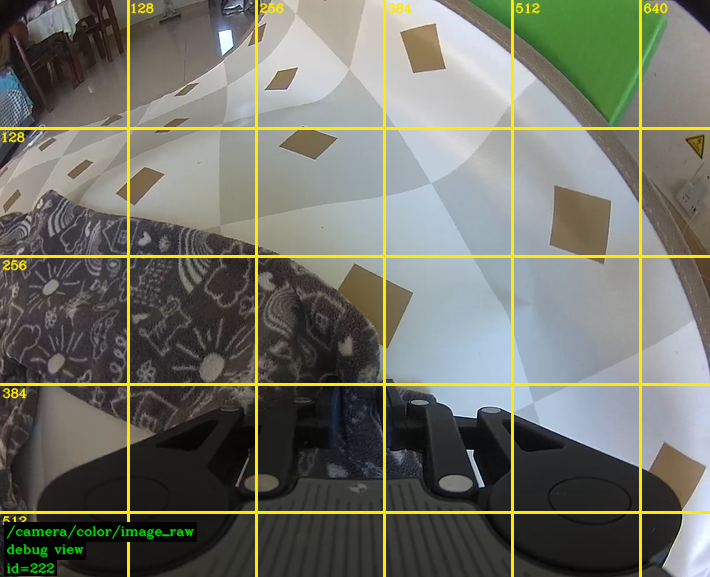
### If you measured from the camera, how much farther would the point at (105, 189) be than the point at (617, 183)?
That's about 10.7 cm.

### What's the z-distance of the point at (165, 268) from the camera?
The camera is 19.9 cm from the point at (165, 268).

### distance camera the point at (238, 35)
I'd say 44.6 cm.

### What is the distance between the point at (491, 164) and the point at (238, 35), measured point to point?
Roughly 58.0 cm in a straight line.

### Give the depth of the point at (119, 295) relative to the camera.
Looks like 18.7 cm.

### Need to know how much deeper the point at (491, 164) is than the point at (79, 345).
Something like 5.6 cm.

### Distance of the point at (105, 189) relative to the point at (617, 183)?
That's roughly 44.6 cm.

